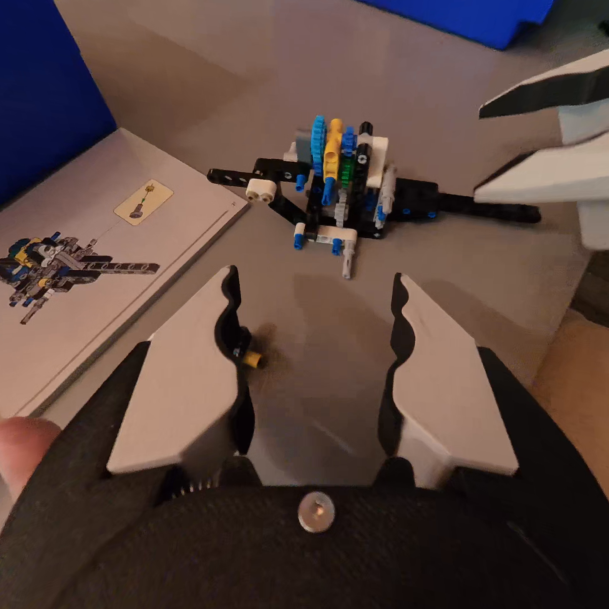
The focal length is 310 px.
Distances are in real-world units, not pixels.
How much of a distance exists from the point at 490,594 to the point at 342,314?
0.14m

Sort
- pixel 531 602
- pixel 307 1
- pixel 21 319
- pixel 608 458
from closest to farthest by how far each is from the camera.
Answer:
1. pixel 531 602
2. pixel 608 458
3. pixel 21 319
4. pixel 307 1

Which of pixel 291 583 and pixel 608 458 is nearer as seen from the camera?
pixel 291 583

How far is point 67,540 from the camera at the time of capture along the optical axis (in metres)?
0.05

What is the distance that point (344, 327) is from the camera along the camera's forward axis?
0.17 m

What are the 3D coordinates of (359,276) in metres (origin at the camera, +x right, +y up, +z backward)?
(0.034, 0.018, -0.187)

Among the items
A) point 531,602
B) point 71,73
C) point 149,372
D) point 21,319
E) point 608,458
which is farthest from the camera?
point 71,73

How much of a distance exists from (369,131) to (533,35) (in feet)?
0.90

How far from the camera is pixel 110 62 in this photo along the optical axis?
281 millimetres

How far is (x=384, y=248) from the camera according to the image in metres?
0.19

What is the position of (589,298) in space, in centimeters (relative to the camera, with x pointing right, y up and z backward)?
(89.3, 2.1, -91.3)

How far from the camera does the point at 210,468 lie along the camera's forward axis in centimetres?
6.8

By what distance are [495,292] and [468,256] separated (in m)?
0.03

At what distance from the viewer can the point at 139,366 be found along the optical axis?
0.279 feet

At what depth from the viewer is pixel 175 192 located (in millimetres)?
215

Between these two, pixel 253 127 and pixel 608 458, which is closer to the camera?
pixel 608 458

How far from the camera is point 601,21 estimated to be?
0.28 meters

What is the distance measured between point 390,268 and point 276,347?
8.4cm

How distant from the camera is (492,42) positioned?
0.27 metres

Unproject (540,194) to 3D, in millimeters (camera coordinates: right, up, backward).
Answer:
(101, 47, -126)

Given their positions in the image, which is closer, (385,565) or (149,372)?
(385,565)

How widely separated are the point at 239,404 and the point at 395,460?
37 millimetres

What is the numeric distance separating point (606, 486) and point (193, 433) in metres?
0.19
